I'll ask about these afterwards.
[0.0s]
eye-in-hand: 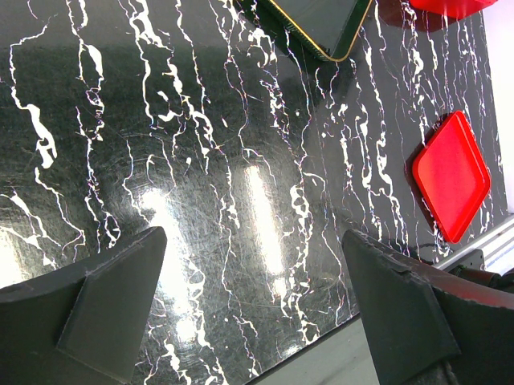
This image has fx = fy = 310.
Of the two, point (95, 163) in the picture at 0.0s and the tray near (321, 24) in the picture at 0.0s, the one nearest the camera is point (95, 163) in the picture at 0.0s.
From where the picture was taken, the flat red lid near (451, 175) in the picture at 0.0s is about 0.573 metres away.
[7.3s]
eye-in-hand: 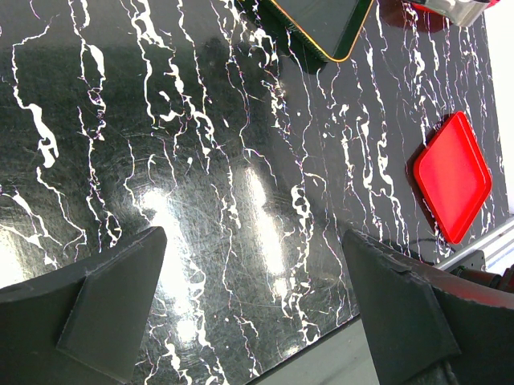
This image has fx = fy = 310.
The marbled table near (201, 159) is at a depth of 0.327 metres.
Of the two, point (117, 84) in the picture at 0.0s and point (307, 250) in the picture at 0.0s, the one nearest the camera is point (117, 84) in the picture at 0.0s.
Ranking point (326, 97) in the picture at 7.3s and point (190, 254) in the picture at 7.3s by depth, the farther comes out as point (326, 97) in the picture at 7.3s.
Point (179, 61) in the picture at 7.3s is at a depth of 0.316 metres.
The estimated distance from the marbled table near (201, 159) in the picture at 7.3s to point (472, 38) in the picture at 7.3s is 0.630 metres.
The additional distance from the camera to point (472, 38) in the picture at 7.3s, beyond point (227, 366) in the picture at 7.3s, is 0.276 metres.
